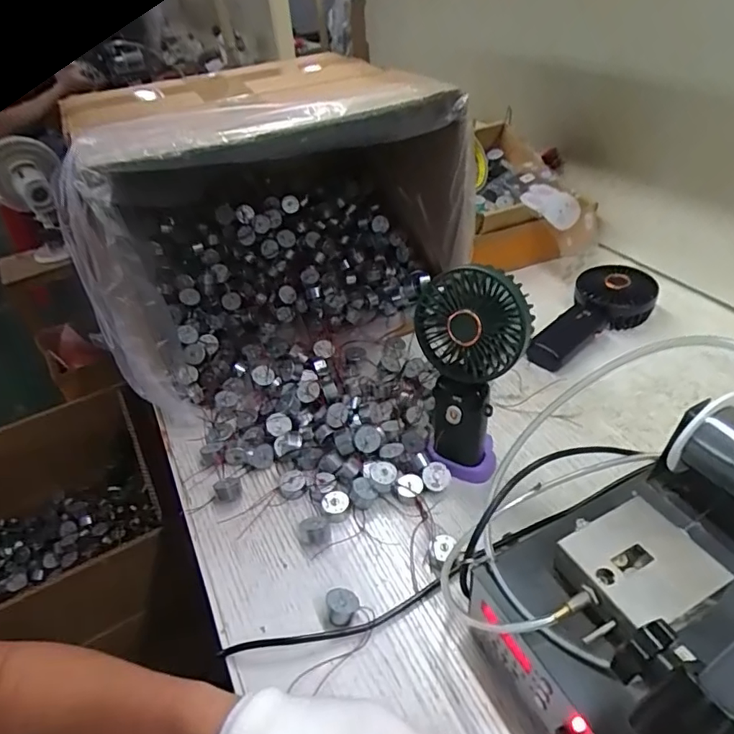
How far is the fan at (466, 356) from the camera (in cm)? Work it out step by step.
Edge pixels: (488, 267), (435, 461)
Actual span ≈ 16.5 cm
Apparent span = √((488 - 435)² + (461 - 267)²) = 201 px
Focal length ≈ 530 px
Distance = focal length · actual span / apparent span = 530 · 16.5 / 201 = 43.5 cm
